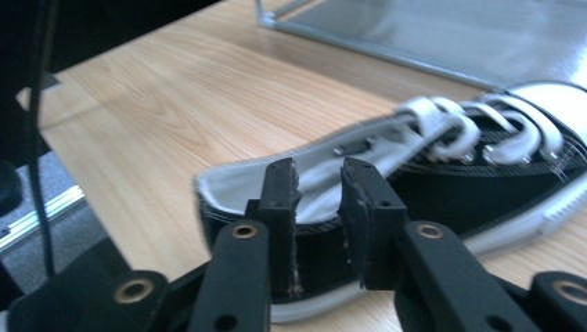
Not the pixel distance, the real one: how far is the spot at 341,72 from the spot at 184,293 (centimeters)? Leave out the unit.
29.5
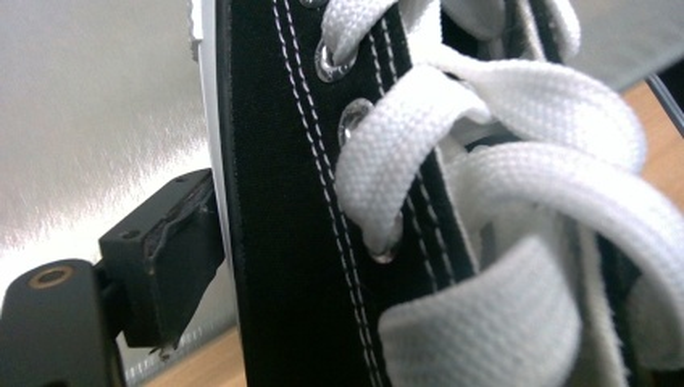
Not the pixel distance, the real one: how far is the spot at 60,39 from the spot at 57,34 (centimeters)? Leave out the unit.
0.5
